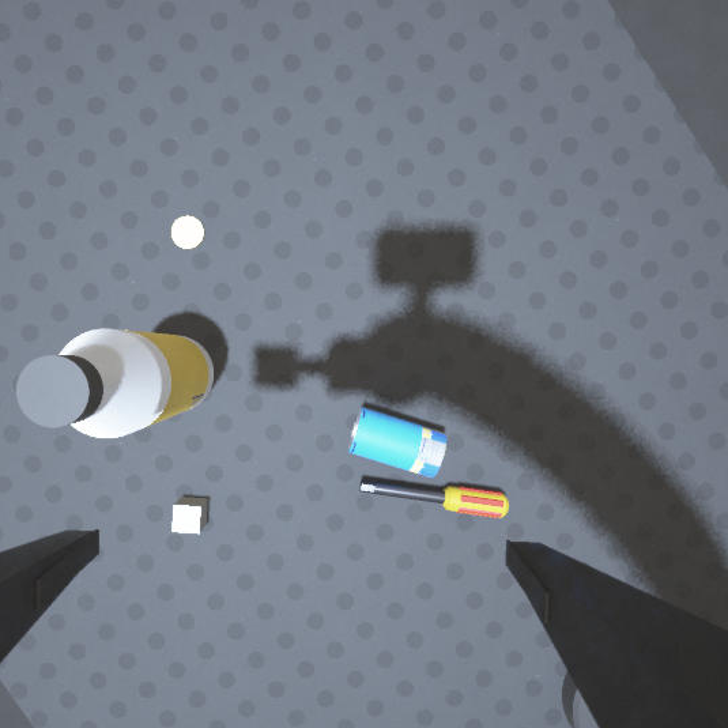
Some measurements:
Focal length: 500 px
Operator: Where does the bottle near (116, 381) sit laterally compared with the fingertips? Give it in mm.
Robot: left: 93
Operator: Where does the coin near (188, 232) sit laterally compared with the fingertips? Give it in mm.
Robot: left: 100
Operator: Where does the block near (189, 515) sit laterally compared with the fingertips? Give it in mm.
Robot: left: 96
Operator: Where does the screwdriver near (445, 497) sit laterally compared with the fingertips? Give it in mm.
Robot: right: 83
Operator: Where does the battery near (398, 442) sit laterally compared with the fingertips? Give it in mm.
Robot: right: 48
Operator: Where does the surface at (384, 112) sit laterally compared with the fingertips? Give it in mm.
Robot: right: 40
